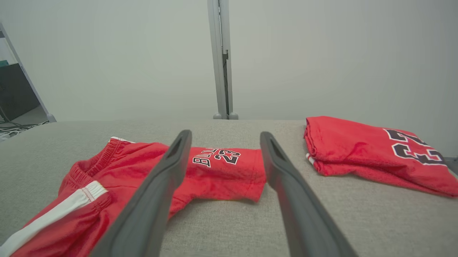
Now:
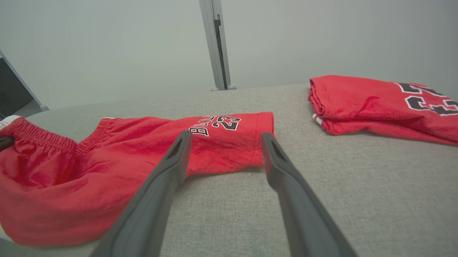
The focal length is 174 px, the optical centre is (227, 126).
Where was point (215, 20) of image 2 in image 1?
[223, 54]
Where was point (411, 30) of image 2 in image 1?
[403, 76]
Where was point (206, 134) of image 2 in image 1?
[208, 165]
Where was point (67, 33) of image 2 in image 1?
[85, 51]
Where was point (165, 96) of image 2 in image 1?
[171, 120]
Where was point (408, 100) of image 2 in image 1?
[394, 147]
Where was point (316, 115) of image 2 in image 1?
[309, 155]
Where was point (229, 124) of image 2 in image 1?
[230, 158]
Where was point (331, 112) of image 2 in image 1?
[322, 154]
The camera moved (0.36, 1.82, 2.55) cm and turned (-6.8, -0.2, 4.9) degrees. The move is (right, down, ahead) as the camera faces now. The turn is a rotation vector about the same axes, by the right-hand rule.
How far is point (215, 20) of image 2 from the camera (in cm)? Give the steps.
Same point in image 1: (223, 54)
Lens distortion: small
With the camera's turn undone = (223, 54) rotated by (6.8, 0.2, -4.9) degrees = (216, 29)
Shift in y = 29 - 20 = 9 px, too small to triangulate
Estimated depth: about 57.3 cm
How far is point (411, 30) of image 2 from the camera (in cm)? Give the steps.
Same point in image 1: (403, 76)
Lens distortion: too large to triangulate
Estimated depth: about 50.7 cm
